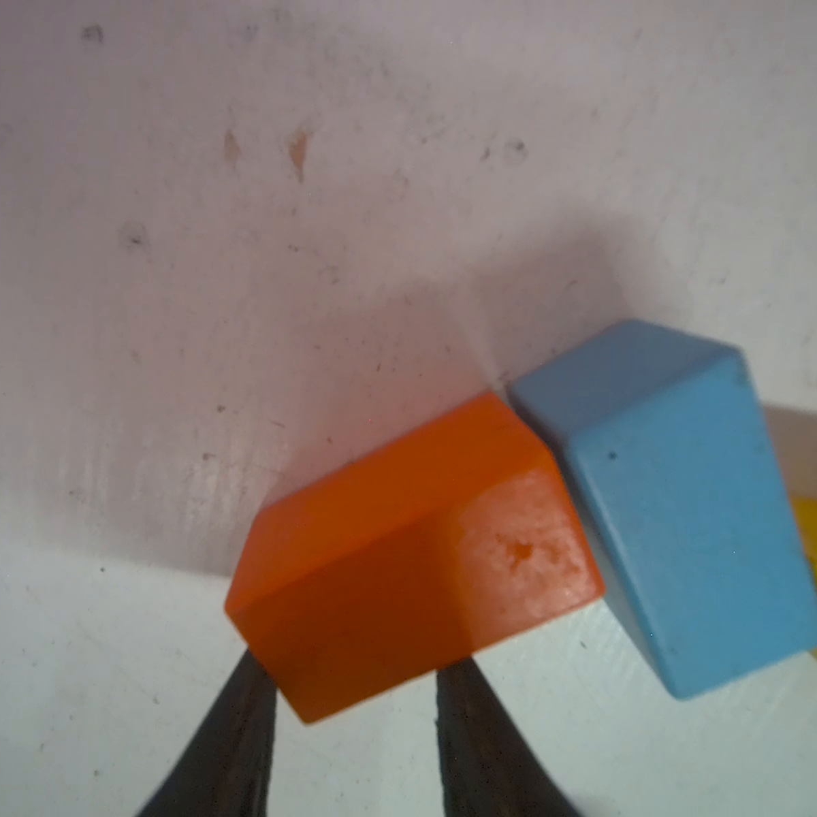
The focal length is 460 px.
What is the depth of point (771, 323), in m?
0.091
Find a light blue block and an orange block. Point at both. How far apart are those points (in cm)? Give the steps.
Light blue block: at (687, 509), depth ≈ 7.3 cm
Orange block: at (402, 538), depth ≈ 7.4 cm
Gap across the image ≈ 4.6 cm
Depth gap = 7.4 − 7.3 = 0.1 cm
Distance = √(gap across the image² + depth gap²) = √(4.6² + 0.1²) = 4.6 cm
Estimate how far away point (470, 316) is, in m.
0.092
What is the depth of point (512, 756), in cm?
6.3
